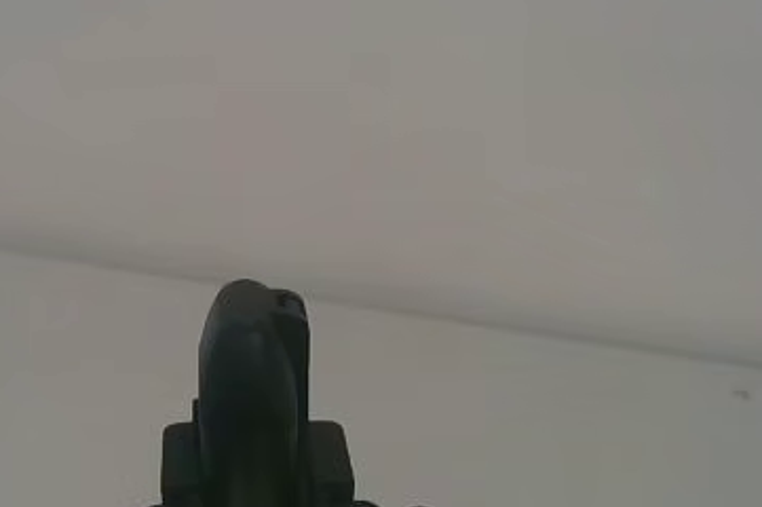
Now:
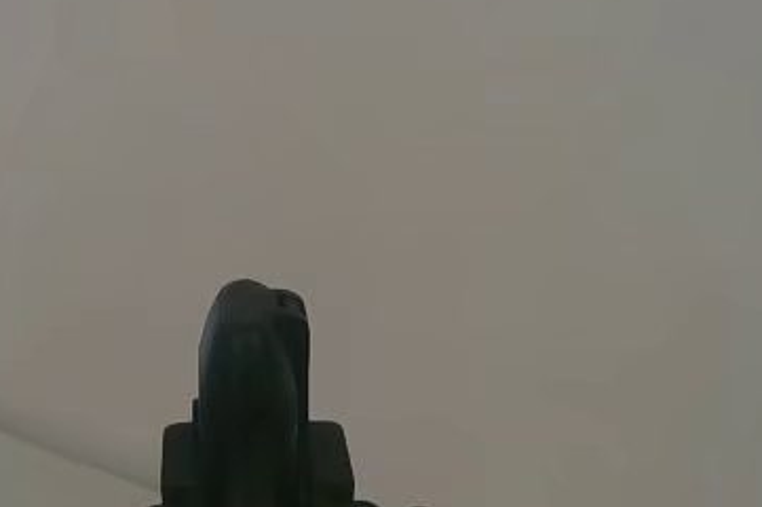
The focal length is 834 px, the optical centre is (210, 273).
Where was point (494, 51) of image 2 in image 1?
out of view
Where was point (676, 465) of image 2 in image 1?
[451, 122]
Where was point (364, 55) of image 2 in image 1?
out of view
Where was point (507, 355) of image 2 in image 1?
[298, 42]
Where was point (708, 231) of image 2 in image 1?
out of view
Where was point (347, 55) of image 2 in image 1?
out of view
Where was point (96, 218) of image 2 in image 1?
out of view
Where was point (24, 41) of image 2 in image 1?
out of view
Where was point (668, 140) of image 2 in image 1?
out of view
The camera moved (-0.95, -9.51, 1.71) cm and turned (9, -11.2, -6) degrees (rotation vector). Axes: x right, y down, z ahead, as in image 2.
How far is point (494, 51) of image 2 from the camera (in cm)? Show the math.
Same point in image 1: out of view, so can't triangulate
Depth ~ 43.9 cm
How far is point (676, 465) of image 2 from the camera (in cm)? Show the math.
Same point in image 1: (451, 122)
Lens distortion: small
With the camera's turn undone = (451, 122) rotated by (-9, 11.2, 6) degrees = (645, 285)
Shift in y = 285 - 465 = -180 px
Pixels from centre = 285 - 273 = 12 px
Depth = (focal length * move down - pixels from centre * move ahead) / shift = (834 * (-9.51) - 12 * 1.71) / (-180) = (-7931.34 - 20.52) / (-180) = -7951.86 / (-180) = 44.2 cm
